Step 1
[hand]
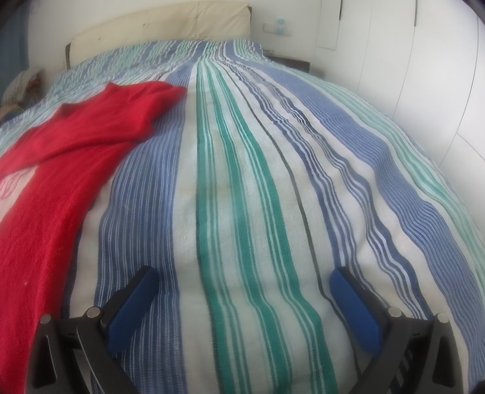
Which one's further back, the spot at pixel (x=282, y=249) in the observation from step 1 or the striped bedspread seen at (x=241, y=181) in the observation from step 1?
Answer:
The striped bedspread seen at (x=241, y=181) in the observation from step 1.
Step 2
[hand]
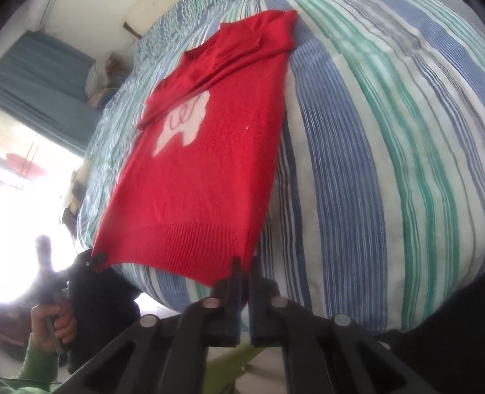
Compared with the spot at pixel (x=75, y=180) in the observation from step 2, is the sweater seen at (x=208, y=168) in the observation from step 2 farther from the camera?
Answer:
Nope.
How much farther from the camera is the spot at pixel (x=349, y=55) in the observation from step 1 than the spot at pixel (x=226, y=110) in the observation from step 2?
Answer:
79.2 cm.
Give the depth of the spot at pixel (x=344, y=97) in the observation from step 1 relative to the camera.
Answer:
27.1 cm.
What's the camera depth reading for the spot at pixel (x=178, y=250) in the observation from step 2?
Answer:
18.3 cm.
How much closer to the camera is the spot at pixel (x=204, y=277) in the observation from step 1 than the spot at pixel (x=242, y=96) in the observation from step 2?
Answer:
14.0 cm.
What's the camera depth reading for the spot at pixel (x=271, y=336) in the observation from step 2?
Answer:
6.2 cm.
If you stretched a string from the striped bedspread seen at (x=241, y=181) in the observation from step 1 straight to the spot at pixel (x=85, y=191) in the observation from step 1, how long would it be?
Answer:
10.7 cm.
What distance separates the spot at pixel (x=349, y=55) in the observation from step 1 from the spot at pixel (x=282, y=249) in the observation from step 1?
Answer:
157.6 cm.
